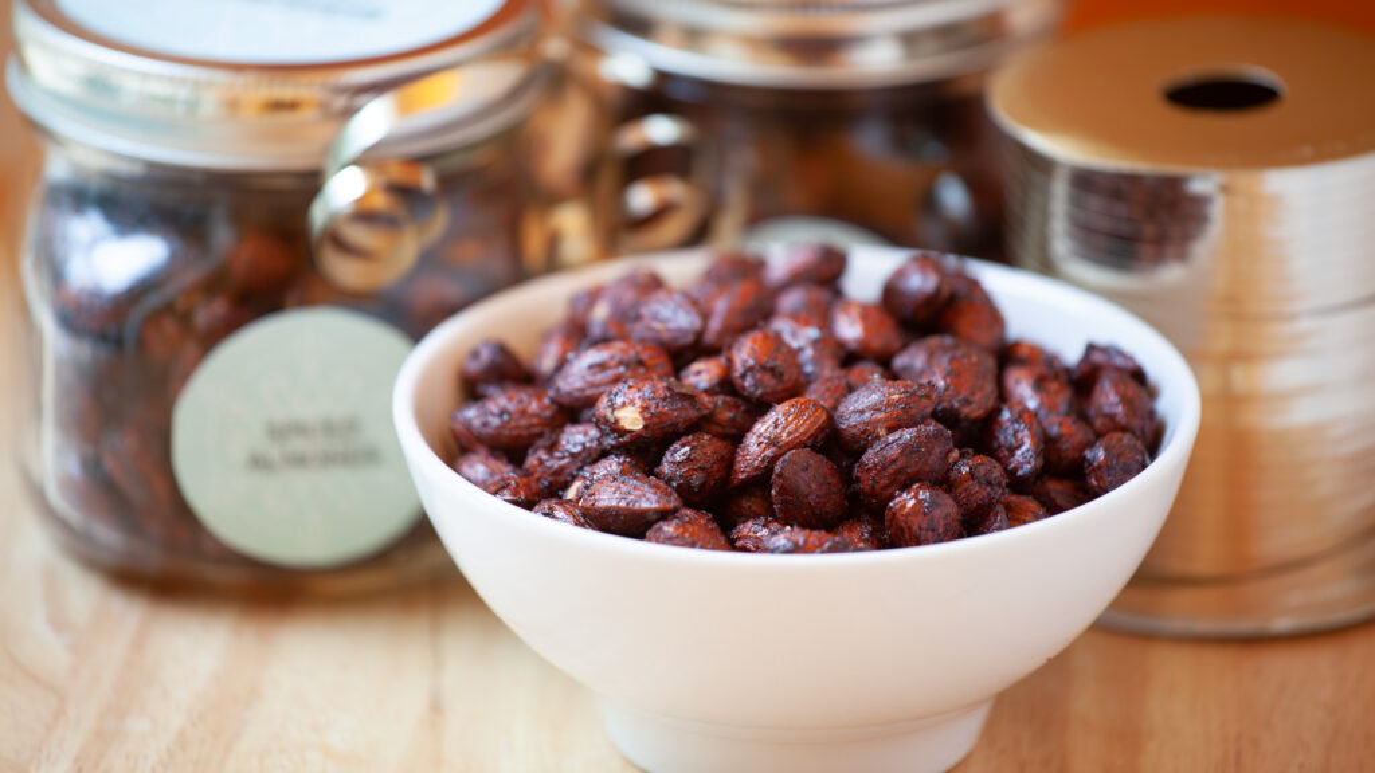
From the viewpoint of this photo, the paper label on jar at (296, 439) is 15.4 inches away.
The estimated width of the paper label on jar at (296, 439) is 1.7 inches.
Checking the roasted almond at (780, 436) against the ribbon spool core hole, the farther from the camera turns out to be the ribbon spool core hole.
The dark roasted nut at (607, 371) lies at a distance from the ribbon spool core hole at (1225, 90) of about 5.2 inches.
